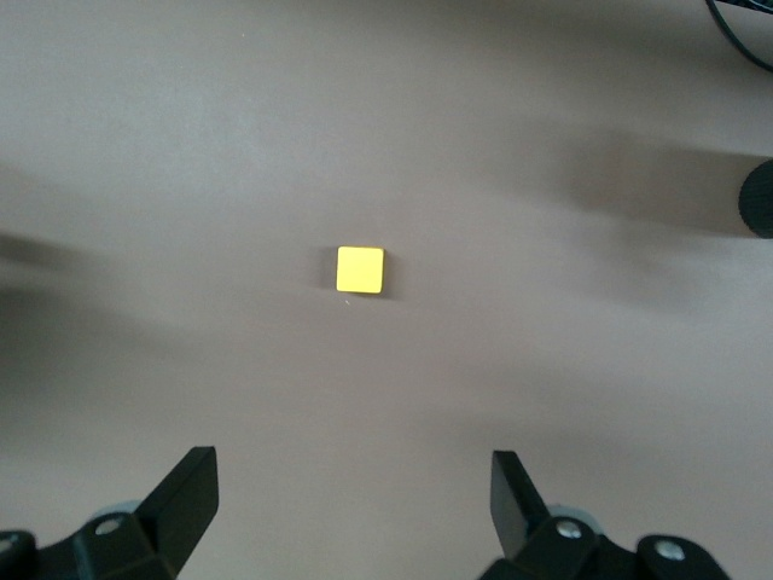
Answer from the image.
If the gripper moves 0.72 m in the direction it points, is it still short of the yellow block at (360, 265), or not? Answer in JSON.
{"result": false}
